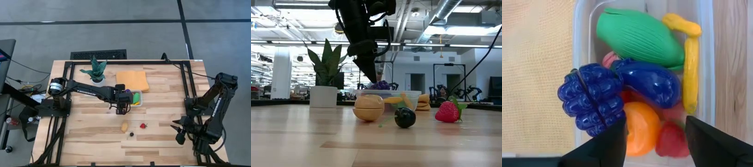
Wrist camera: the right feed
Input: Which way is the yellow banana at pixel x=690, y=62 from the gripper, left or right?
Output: Right.
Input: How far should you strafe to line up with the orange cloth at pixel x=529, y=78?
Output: Left 14.5 cm.
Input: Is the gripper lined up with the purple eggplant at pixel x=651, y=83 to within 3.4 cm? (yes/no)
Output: Yes.
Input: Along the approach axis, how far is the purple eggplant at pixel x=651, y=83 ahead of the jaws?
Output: 3.4 cm.
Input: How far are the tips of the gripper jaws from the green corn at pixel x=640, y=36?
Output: 8.0 cm.
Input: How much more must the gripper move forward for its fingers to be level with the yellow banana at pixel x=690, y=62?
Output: 4.5 cm.
